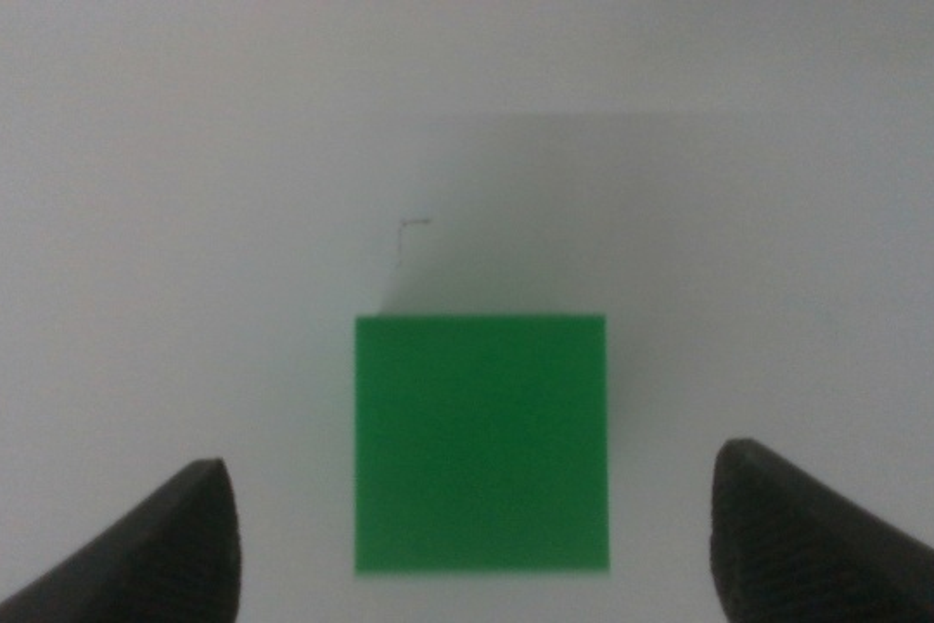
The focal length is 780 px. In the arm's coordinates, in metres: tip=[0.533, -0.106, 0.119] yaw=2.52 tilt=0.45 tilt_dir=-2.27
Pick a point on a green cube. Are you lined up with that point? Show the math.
Green cube: pixel (479, 386)
Where the gripper would land: (478, 478)
Gap right in the picture ≈ 0.001 m
Gap up in the picture ≈ 0.017 m
Picture right, in the arm's axes = (cos(yaw), sin(yaw)) = (cos(2.52), sin(2.52)) = (-0.813, 0.582)
Picture up, in the arm's axes = (-sin(yaw), cos(yaw)) = (-0.582, -0.813)
Move = gap right × picture right + gap up × picture up = 0.001 × (-0.813, 0.582) + 0.017 × (-0.582, -0.813) = (-0.011, -0.013) m
Goal = tip + move = (0.533, -0.106) + (-0.011, -0.013) = (0.522, -0.119) m
Length of the move = √((-0.011)² + (-0.013)²) = 0.017 m
Lined up (within 0.02 m)? 0.017 < 0.02, so yes
